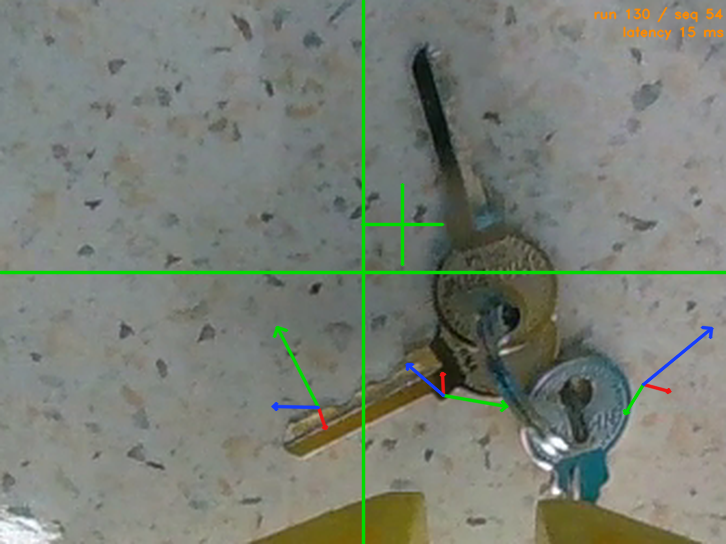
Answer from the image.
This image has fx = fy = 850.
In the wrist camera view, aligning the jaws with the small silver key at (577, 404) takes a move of 1.3 cm right and 0.1 cm up.
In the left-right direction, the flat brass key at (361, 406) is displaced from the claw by 1.6 cm left.
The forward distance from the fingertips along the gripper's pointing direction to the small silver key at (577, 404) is 2.2 cm.
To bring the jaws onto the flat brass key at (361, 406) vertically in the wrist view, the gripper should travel 0.1 cm up.
